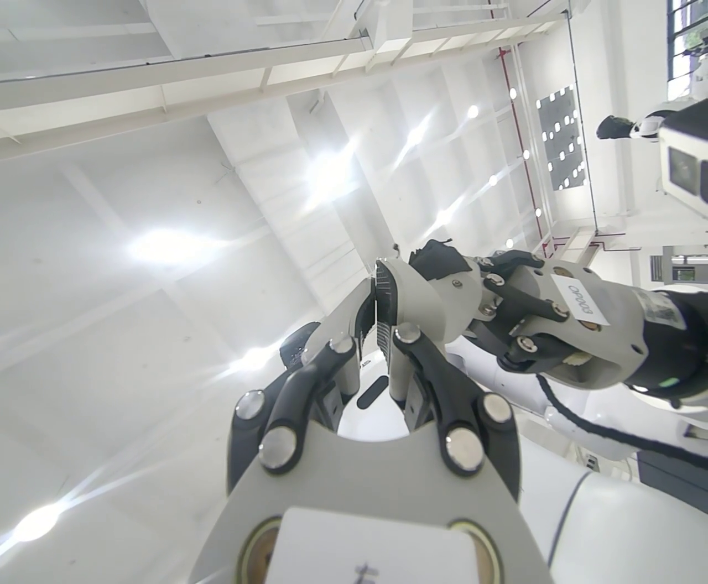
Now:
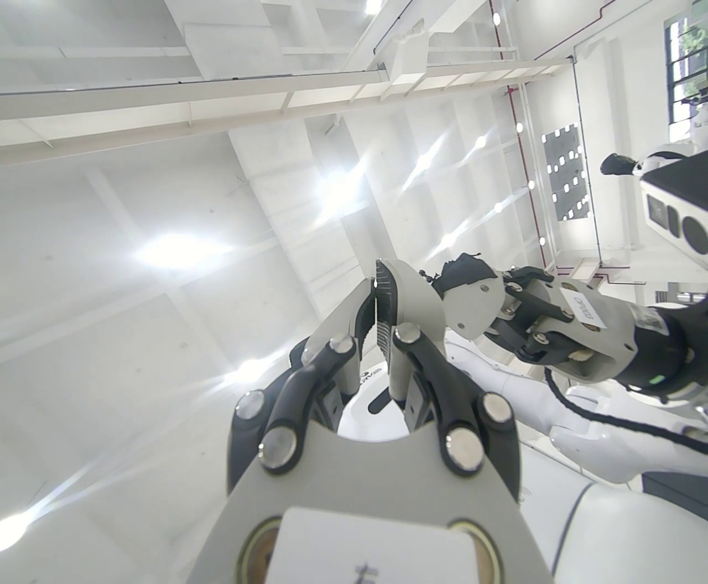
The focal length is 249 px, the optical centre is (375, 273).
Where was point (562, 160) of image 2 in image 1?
[557, 126]
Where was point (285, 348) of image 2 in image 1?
[287, 335]
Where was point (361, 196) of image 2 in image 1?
[352, 177]
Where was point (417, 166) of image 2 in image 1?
[408, 141]
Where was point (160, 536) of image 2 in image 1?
[182, 518]
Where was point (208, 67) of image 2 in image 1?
[177, 44]
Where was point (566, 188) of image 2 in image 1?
[562, 155]
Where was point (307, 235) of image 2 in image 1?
[299, 221]
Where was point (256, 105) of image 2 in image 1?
[232, 84]
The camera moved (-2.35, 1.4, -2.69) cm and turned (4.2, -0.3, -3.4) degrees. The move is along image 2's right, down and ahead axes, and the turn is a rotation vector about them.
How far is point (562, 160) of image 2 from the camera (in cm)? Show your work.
Match in image 1: (557, 126)
Lens distortion: small
Corrected for the turn = (557, 126) rotated by (-4.2, 0.3, 3.4) degrees = (560, 160)
Disparity in x = 560 - 562 = -2 px, too small to triangulate
Estimated depth: about 526.9 cm
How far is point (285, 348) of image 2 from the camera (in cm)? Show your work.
Match in image 1: (287, 335)
Lens distortion: small
Corrected for the turn = (287, 335) rotated by (-4.2, 0.3, 3.4) degrees = (283, 349)
Disparity in x = 283 - 285 = -2 px, too small to triangulate
Estimated depth: about 272.6 cm
